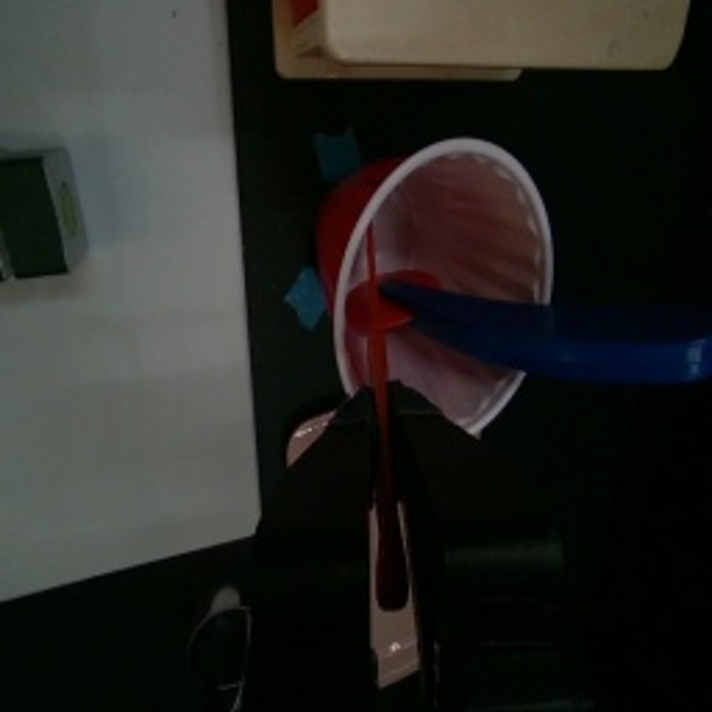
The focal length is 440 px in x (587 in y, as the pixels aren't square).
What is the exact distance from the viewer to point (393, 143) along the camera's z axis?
10.28 inches

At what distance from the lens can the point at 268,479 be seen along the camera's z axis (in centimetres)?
30.1

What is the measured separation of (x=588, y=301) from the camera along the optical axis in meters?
0.348

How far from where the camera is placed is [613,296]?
0.355m

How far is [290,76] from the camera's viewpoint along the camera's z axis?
228 millimetres

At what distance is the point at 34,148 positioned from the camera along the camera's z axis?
0.674ft

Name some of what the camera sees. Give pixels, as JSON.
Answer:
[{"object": "red knife", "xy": [382, 362]}]

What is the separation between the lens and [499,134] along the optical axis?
283 mm

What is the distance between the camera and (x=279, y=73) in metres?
0.226
